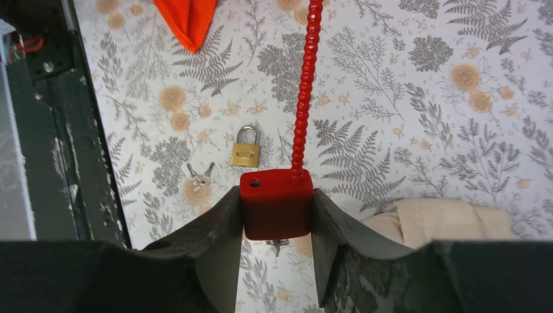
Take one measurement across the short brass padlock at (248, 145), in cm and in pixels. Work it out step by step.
Actual size ≈ 3.6 cm
Edges: (233, 144), (259, 147)
Size in pixels = √((259 − 233)² + (147 − 144)²) = 26 px
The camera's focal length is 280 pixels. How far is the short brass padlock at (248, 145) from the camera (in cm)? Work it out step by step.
Distance = focal length × actual size / size in pixels = 280 × 3.6 / 26 = 38.8 cm
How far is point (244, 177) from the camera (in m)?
0.13
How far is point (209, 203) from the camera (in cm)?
38.9
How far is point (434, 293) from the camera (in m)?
0.04
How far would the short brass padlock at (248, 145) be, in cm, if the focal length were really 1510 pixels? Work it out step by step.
Distance = focal length × actual size / size in pixels = 1510 × 3.6 / 26 = 209.1 cm
